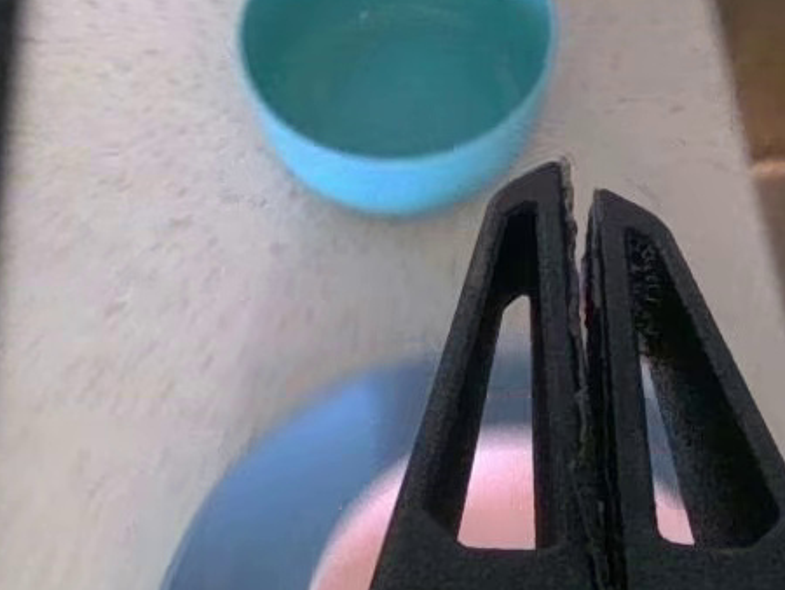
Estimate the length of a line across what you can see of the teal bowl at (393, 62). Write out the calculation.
Physical span ≈ 11.2 cm
Edges: (239, 62), (550, 62)
Span in the image = 550 − 239 = 311 px
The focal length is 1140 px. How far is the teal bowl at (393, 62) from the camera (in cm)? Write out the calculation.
Depth = focal length × physical span / span in the image = 1140 × 11.2 / 311 = 41.1 cm
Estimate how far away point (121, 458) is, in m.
0.368
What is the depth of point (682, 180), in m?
0.429
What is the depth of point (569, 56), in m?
0.457
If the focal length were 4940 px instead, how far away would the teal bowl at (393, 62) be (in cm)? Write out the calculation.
Depth = focal length × physical span / span in the image = 4940 × 11.2 / 311 = 177.9 cm
